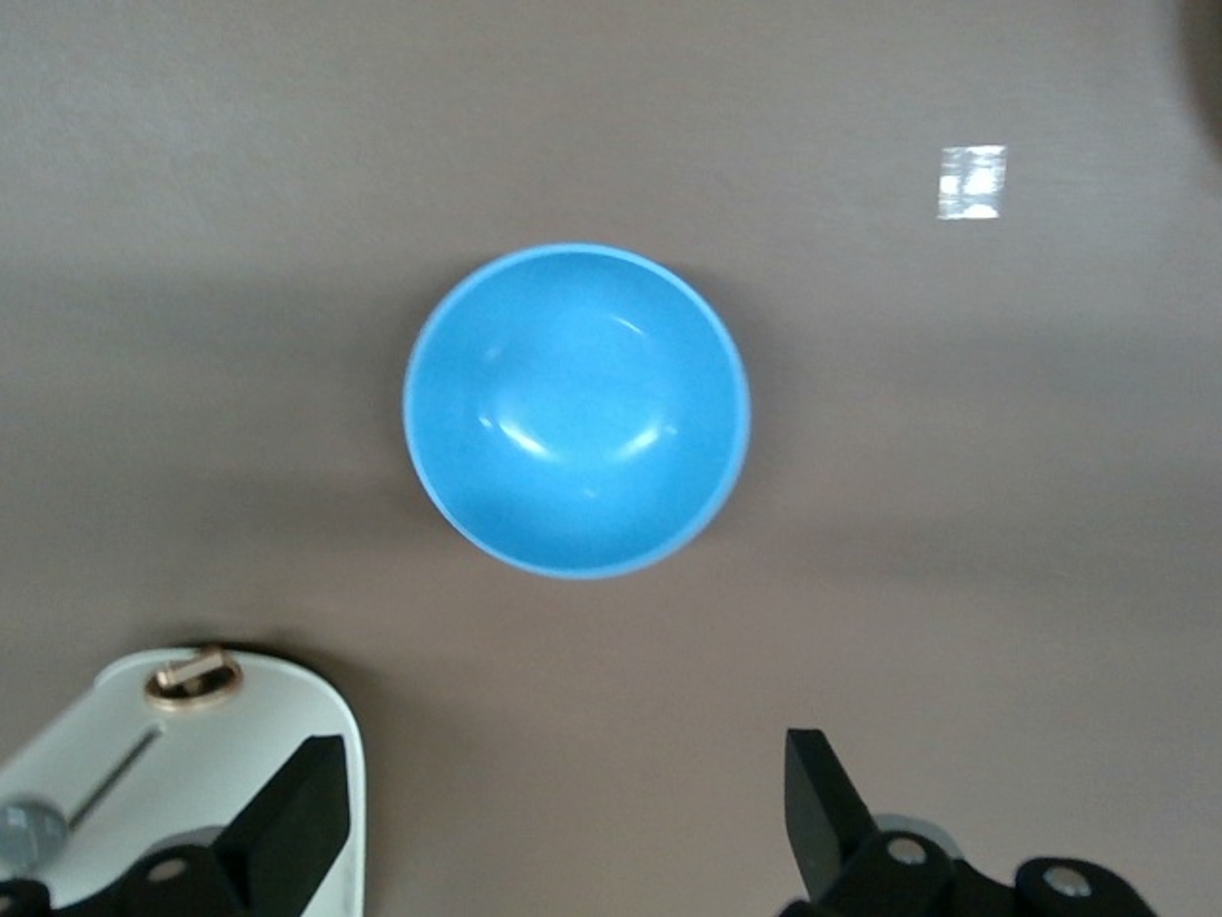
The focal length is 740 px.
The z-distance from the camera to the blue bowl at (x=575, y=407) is 33.3 centimeters.
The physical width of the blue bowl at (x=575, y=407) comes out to 13.6 centimeters.
